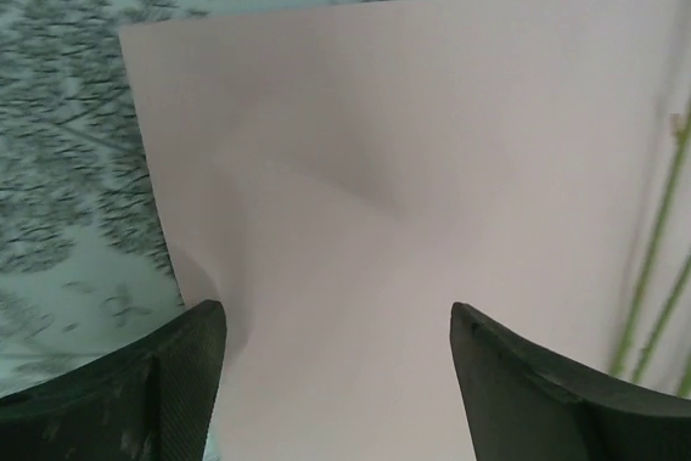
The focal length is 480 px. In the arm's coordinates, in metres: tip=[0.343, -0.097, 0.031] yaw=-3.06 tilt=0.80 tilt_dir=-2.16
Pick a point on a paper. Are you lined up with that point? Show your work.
Paper: at (366, 167)
Spot straight below the gripper: (303, 290)
Offset right in the picture: about 0.024 m
Offset up in the picture: about 0.041 m
Picture right, in the arm's axes = (cos(yaw), sin(yaw)) = (cos(-3.06), sin(-3.06)) = (-0.997, -0.082)
Picture up, in the arm's axes = (-sin(yaw), cos(yaw)) = (0.082, -0.997)
Move = offset right * picture right + offset up * picture up = 0.024 * (-0.997, -0.082) + 0.041 * (0.082, -0.997) = (-0.021, -0.043) m
Target = tip + move = (0.343, -0.097) + (-0.021, -0.043) = (0.322, -0.140) m
Distance to move = sqrt((-0.021)^2 + (-0.043)^2) = 0.048 m
Lined up (within 0.02 m)? 0.048 >= 0.02, so no
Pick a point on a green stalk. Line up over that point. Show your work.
Green stalk: at (650, 254)
Spot straight below the gripper: (303, 290)
Offset right in the picture: about 0.225 m
Offset up in the picture: about -0.020 m, after correcting for the viewing angle (in raw pixels, the point is above the landing spot)
Picture right, in the arm's axes = (cos(yaw), sin(yaw)) = (cos(-3.06), sin(-3.06)) = (-0.997, -0.082)
Picture up, in the arm's axes = (-sin(yaw), cos(yaw)) = (0.082, -0.997)
Move = offset right * picture right + offset up * picture up = 0.225 * (-0.997, -0.082) + (-0.020) * (0.082, -0.997) = (-0.226, 0.001) m
Target = tip + move = (0.343, -0.097) + (-0.226, 0.001) = (0.117, -0.096) m
Distance to move = sqrt((-0.226)^2 + 0.001^2) = 0.226 m
Lined up already (within 0.02 m)? 0.226 >= 0.02, so no
